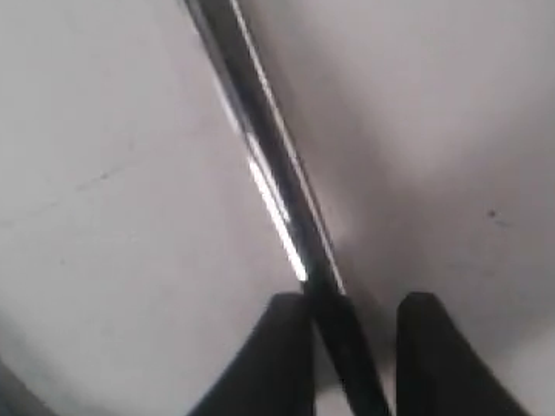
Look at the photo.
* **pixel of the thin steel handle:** column 256, row 107
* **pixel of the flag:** Not visible.
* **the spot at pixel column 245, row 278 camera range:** 0.124 m.
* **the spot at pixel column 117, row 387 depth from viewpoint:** 0.128 m.
